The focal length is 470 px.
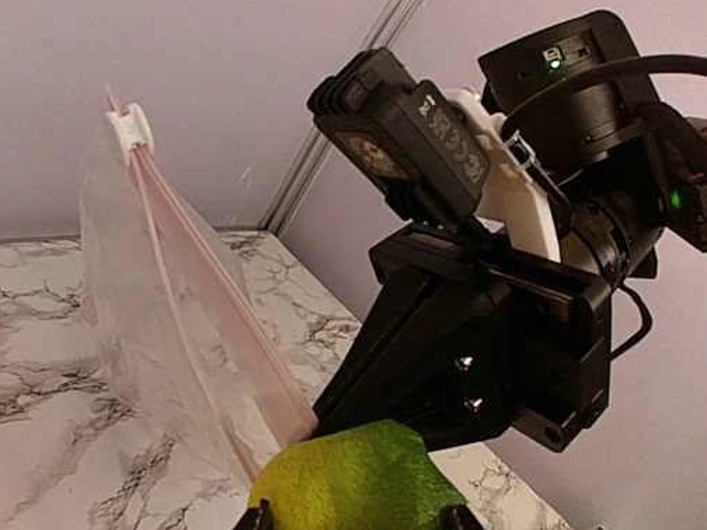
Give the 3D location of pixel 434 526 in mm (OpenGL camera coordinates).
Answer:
(16, -52, -83)

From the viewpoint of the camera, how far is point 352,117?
0.12 m

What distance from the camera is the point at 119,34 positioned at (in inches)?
16.12

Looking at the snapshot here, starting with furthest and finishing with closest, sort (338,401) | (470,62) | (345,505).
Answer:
(470,62), (338,401), (345,505)

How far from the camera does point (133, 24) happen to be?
413mm

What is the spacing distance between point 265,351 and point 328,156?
65.7cm

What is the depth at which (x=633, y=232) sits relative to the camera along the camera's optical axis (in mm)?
188

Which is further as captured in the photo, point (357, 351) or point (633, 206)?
point (633, 206)

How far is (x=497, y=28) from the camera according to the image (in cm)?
60.1

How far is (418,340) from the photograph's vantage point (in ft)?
0.49

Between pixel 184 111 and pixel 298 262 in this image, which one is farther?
pixel 298 262

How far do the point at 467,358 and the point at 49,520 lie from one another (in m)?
0.30

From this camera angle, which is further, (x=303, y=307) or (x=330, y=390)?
(x=303, y=307)

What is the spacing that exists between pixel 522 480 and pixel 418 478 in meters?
0.59

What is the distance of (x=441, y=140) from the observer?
12.3 centimetres

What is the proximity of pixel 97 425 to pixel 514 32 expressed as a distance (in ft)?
2.23

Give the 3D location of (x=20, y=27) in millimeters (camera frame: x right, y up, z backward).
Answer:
(-305, 221, -324)

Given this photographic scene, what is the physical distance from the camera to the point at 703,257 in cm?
48.2

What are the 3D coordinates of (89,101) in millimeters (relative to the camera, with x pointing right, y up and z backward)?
(-281, 177, -433)

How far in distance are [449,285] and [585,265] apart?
0.204 ft

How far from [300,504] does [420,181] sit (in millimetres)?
88

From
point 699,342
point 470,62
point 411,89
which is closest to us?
point 411,89

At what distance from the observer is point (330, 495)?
8.7cm
